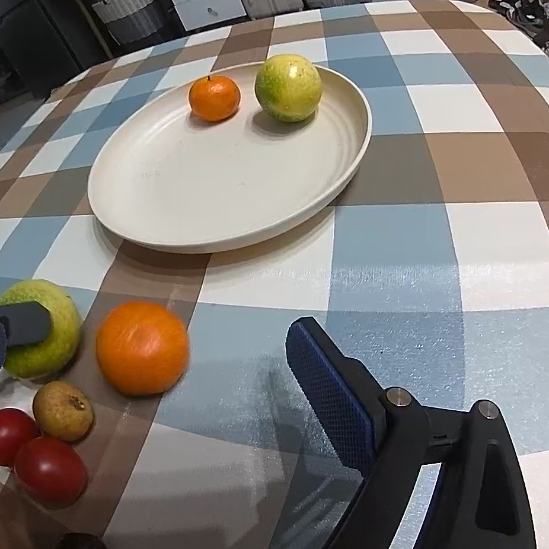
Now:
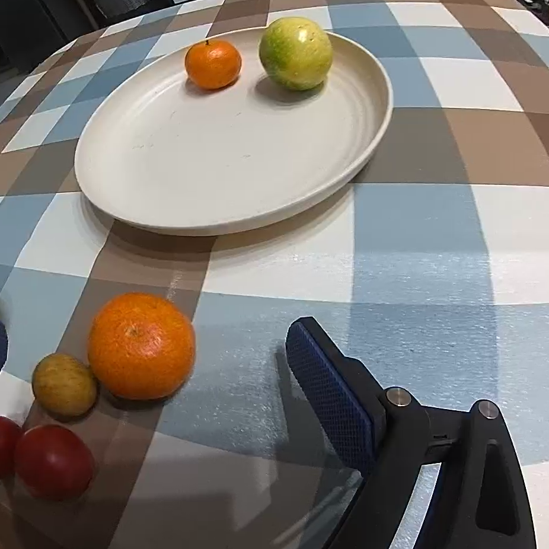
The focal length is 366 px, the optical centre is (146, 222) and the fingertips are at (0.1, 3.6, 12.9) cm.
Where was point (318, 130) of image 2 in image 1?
[305, 157]
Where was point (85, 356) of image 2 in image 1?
[93, 357]
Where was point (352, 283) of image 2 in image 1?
[329, 294]
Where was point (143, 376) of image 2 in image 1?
[143, 373]
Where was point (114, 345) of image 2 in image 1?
[118, 347]
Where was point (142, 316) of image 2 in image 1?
[143, 321]
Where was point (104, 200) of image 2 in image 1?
[113, 222]
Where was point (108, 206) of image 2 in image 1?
[117, 227]
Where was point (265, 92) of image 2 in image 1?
[261, 124]
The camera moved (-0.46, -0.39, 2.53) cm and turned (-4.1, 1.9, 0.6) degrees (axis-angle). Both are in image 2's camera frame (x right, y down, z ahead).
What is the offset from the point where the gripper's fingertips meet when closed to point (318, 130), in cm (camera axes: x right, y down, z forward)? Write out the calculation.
Same point in image 1: (305, 157)
Lens distortion: too large to triangulate
Depth by eye ≈ 19.1 cm
Right of the camera ≈ 10.0 cm
Down from the camera ≈ -5.4 cm
Offset = (right, down, depth) - fingertips = (10.0, -5.4, 19.1) - (0.1, 3.6, 12.9) = (9.9, -9.0, 6.2) cm
Is that point where the fingertips would close? no
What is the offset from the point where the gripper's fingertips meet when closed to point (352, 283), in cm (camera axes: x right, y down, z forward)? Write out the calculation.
Same point in image 1: (329, 294)
Lens distortion: too large to triangulate
Depth by eye ≈ 13.4 cm
Right of the camera ≈ 8.6 cm
Down from the camera ≈ 2.5 cm
Offset = (right, down, depth) - fingertips = (8.6, 2.5, 13.4) - (0.1, 3.6, 12.9) = (8.5, -1.1, 0.5) cm
Is that point where the fingertips would close? no
